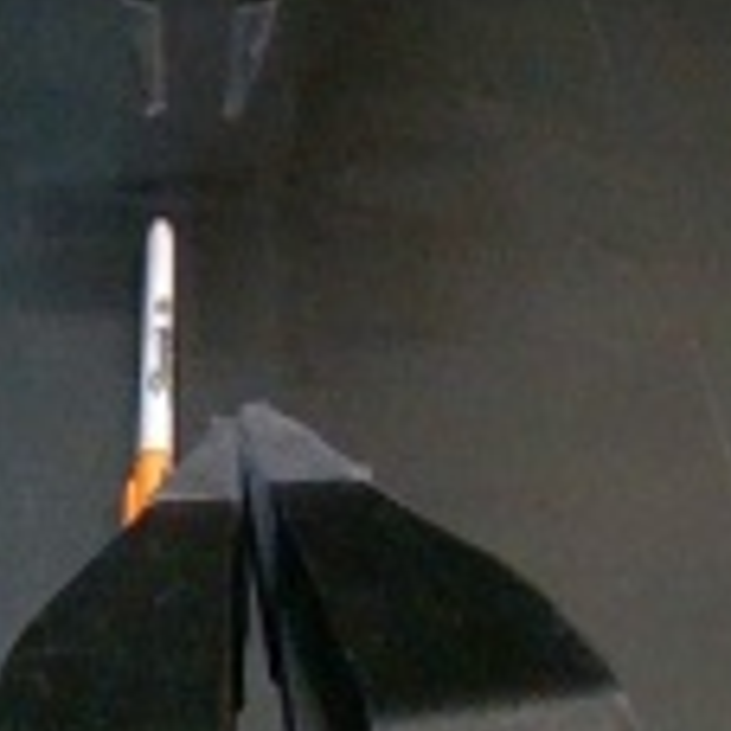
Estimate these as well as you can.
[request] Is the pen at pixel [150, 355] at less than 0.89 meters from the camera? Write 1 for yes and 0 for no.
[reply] 1
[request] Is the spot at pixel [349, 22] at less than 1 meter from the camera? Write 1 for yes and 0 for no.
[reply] 1
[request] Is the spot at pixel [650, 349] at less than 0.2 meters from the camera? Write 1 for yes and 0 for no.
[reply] 0
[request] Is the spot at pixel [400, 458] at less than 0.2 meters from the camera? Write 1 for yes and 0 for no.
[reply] 0
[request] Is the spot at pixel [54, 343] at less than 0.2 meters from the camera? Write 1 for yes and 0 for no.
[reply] 0
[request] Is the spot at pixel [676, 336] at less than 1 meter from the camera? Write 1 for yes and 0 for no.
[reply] 1
